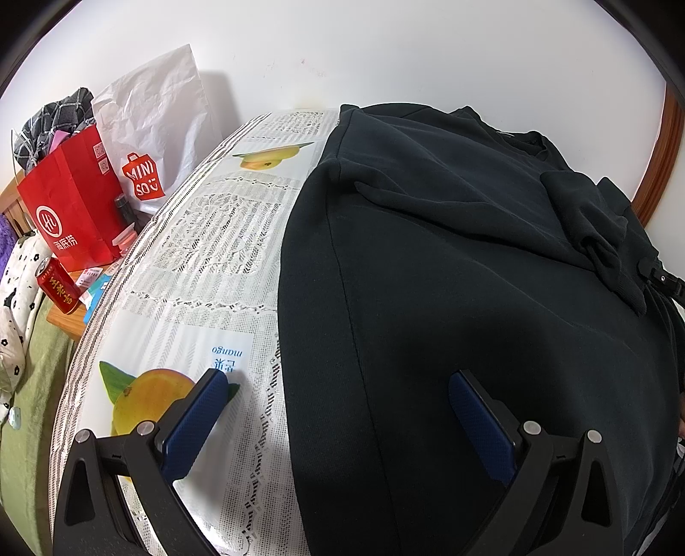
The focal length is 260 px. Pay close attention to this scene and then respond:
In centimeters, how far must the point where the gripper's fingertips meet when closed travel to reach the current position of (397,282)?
5.2

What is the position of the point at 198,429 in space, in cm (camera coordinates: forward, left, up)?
(7.8, 5.1, -4.9)

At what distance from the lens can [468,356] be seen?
11.0cm

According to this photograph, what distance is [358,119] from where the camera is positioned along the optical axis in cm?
25.6

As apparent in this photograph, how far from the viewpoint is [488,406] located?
0.250 feet

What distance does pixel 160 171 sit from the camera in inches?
13.00

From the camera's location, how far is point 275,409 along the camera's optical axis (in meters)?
0.10

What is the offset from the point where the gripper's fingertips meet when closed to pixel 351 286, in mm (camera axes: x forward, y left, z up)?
(2, -7, 40)

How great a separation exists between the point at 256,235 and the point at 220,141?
0.37 m

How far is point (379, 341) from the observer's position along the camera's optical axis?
0.12m

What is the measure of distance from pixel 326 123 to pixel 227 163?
161 millimetres

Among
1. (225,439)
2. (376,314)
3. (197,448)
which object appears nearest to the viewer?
(197,448)

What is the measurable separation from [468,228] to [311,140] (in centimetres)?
20.7

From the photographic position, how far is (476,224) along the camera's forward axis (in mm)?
161

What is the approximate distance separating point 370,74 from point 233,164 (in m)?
0.30

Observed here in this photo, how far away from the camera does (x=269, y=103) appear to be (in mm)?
368

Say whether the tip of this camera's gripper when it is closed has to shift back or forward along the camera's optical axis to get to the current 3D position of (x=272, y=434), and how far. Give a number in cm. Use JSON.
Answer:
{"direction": "back", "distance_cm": 3.2}

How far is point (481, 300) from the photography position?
4.80 inches

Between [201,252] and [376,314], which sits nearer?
[376,314]

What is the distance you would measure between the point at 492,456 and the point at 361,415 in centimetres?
5.3

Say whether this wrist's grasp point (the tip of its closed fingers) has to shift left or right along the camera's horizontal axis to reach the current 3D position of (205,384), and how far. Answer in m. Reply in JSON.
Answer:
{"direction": "left", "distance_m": 0.053}

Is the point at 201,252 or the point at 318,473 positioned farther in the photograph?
the point at 201,252

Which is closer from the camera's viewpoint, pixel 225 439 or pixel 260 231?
pixel 225 439

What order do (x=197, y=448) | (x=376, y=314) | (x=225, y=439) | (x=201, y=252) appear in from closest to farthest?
(x=197, y=448) → (x=225, y=439) → (x=376, y=314) → (x=201, y=252)

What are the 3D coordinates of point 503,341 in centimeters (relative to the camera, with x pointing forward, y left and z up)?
(11.0, -8.2, -2.2)

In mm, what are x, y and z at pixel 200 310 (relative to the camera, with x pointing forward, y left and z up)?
(133, 77, -8)

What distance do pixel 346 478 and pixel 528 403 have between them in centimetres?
9.0
